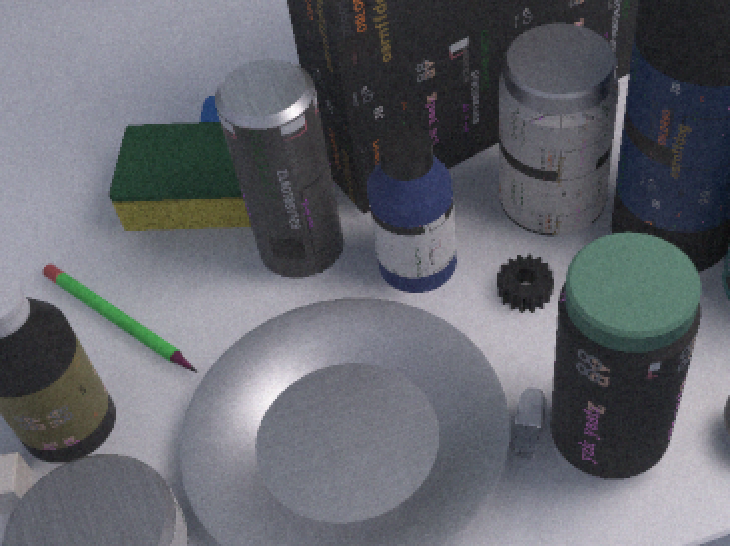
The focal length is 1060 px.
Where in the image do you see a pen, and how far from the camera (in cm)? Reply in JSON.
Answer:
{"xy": [116, 315], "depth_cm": 64.8}

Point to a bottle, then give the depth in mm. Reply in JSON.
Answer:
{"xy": [411, 212], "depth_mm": 591}

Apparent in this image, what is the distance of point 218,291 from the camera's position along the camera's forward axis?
0.663 m

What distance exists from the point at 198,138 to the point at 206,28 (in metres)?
0.160

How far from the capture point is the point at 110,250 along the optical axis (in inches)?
27.32

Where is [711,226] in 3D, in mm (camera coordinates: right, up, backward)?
(200, 27, -600)

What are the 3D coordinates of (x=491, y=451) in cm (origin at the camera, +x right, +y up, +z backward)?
(6.7, -9.5, -55.5)

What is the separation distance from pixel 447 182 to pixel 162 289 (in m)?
0.194

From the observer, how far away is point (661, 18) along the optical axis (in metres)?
0.507

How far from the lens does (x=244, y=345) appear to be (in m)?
0.616

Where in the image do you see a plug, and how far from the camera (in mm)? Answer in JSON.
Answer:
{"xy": [529, 423], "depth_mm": 563}

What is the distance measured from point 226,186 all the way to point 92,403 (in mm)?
164

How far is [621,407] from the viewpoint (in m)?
0.490

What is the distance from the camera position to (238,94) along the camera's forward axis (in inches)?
22.51

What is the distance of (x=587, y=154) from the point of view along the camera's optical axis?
1.982ft

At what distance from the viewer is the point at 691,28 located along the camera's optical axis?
1.631 feet
